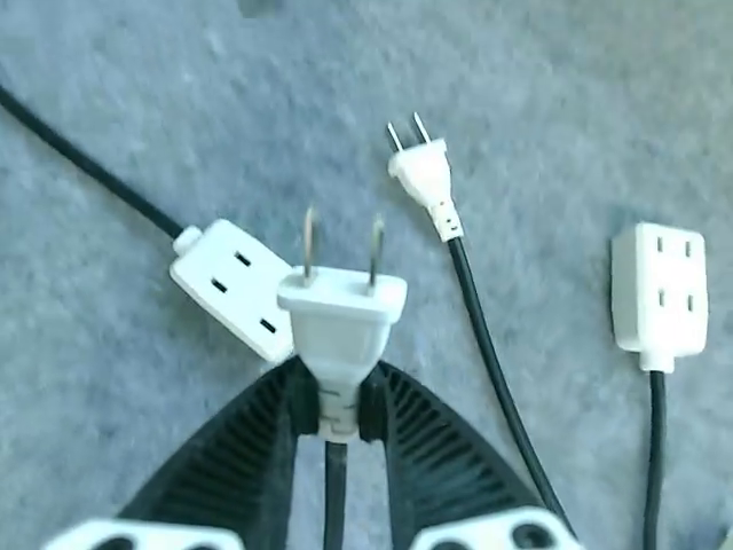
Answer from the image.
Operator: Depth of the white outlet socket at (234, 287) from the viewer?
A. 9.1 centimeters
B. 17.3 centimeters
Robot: B.
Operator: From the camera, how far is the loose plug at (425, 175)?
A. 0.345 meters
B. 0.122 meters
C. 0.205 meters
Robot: C.
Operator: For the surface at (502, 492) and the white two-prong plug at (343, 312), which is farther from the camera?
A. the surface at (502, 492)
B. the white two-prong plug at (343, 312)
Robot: B.
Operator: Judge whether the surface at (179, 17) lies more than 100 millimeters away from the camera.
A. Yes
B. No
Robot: A.
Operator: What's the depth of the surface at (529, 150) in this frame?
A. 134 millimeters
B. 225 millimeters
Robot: B.
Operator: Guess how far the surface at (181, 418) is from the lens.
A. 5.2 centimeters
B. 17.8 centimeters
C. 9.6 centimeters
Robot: B.
